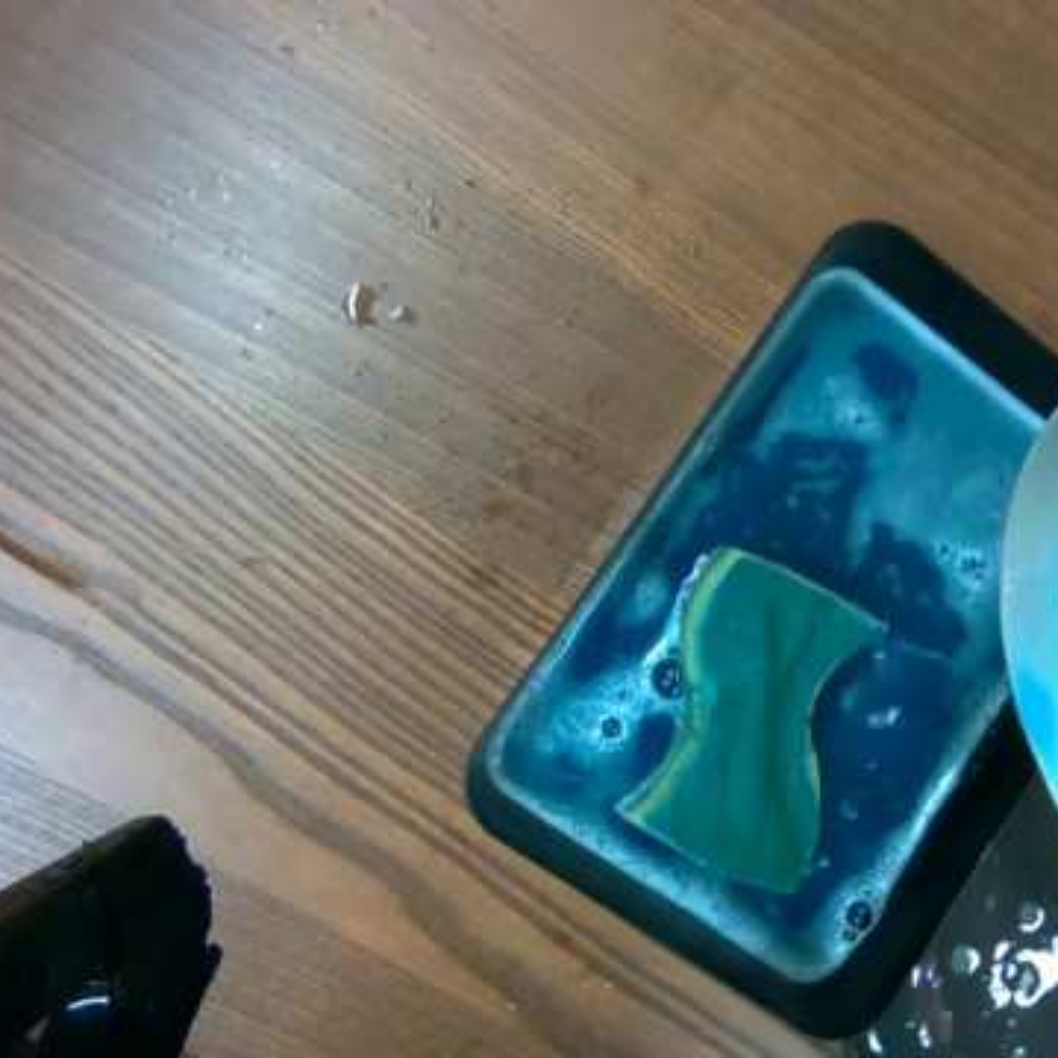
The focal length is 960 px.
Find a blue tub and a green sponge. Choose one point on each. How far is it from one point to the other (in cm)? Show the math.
Blue tub: at (612, 633), depth ≈ 37.3 cm
Green sponge: at (753, 721), depth ≈ 37.4 cm
Offset across the image ≈ 6.5 cm
Depth offset = 37.4 − 37.3 = 0.1 cm
Straight-line distance = √(offset across the image² + depth offset²) = √(6.5² + 0.1²) = 6.5 cm
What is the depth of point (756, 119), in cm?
39.4
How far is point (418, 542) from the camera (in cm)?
36.6
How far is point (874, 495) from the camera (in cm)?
39.5
